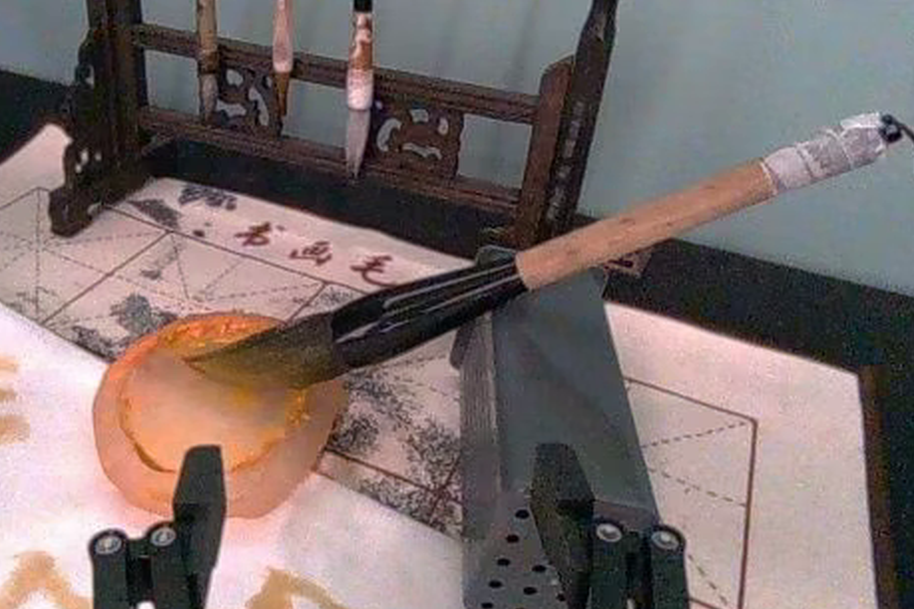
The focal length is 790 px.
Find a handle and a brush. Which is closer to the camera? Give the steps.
Handle: pixel (847, 146), depth ≈ 22.1 cm
Brush: pixel (305, 351), depth ≈ 28.9 cm
Compare the depths: 22.1 < 28.9
Answer: handle
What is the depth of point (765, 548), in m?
0.268
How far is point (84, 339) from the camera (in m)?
0.355
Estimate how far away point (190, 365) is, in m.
0.320
